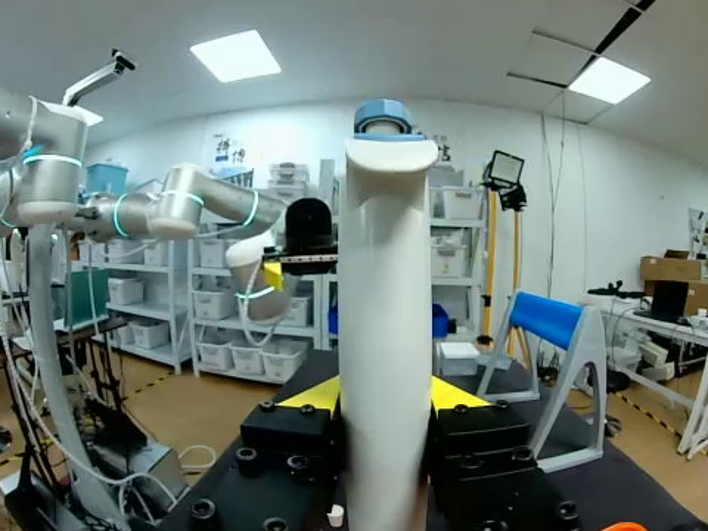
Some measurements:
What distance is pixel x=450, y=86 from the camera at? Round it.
2.3m.
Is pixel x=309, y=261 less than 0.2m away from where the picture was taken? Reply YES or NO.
NO.
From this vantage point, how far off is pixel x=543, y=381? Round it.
2.3m.
